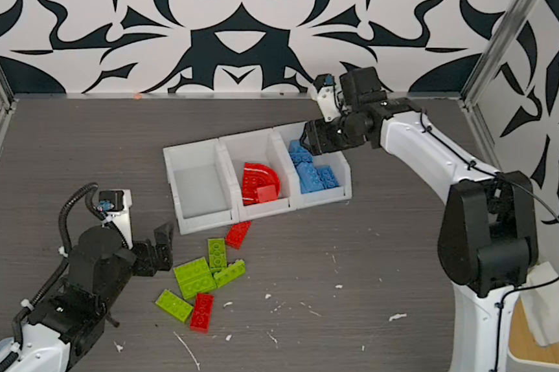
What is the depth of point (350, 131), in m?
0.845
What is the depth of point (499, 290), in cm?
58.6
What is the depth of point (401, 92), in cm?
129.0
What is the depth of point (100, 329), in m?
0.650
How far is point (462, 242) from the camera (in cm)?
57.0
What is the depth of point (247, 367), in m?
0.833
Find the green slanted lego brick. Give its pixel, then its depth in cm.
(235, 272), 92.9 cm
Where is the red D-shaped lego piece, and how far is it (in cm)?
(259, 183), 103.8 cm
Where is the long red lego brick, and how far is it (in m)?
(236, 237), 0.978 m
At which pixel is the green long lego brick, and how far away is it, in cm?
(217, 246), 94.8 cm
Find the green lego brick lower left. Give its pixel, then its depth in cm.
(172, 303), 88.3 cm
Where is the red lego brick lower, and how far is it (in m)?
(203, 306), 0.882 m
